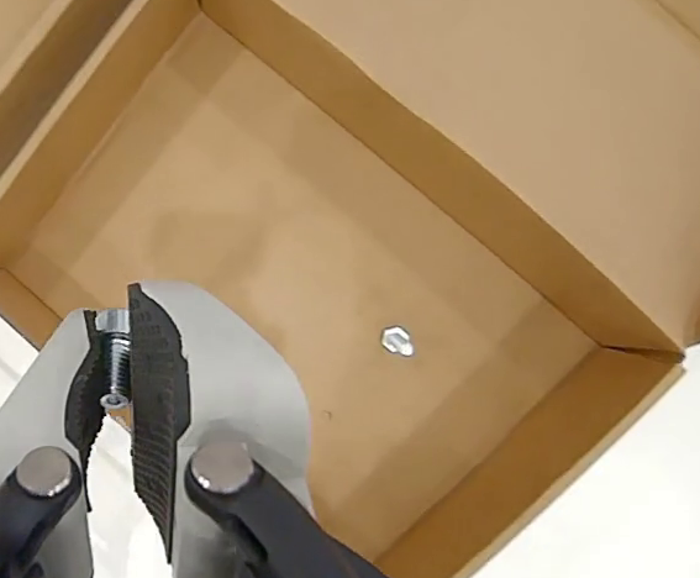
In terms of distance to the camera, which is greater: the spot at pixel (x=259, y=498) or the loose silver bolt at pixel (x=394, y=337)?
loose silver bolt at pixel (x=394, y=337)
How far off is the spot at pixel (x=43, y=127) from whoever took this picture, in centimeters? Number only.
28.7
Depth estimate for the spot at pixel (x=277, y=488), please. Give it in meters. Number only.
0.083
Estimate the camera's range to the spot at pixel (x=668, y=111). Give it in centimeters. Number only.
38.7
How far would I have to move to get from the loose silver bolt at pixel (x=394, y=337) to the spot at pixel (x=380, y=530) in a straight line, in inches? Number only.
4.8
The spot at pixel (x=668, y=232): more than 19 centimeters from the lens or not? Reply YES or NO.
YES
